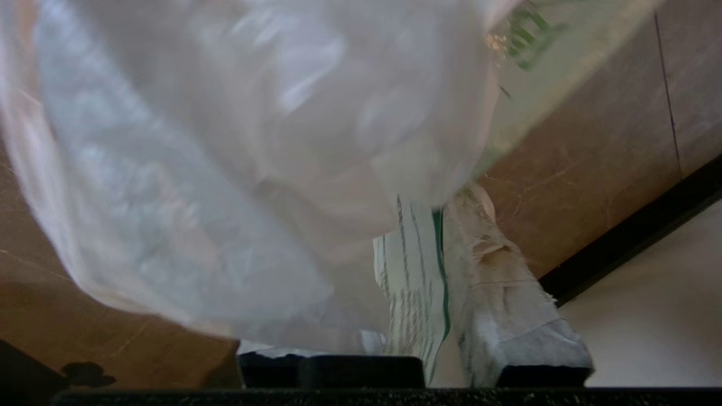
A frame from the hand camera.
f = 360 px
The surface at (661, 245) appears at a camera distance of 46.1 cm.
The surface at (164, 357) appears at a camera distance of 40.1 cm.
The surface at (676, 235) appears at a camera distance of 46.0 cm.
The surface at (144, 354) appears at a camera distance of 39.4 cm.
